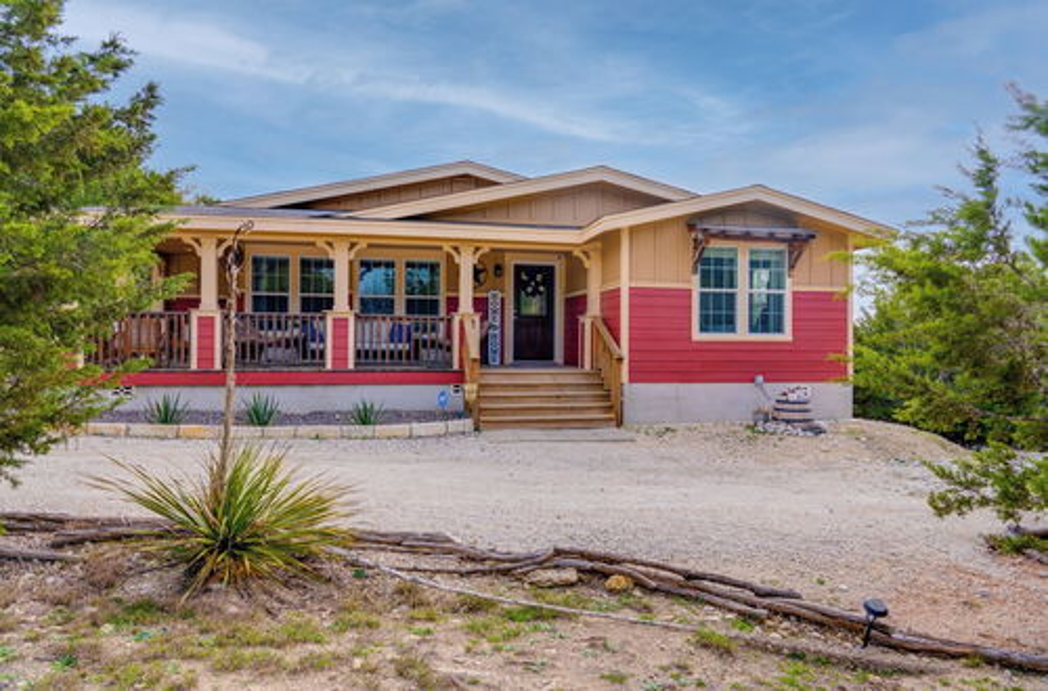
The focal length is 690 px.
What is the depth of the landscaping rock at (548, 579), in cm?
416.8
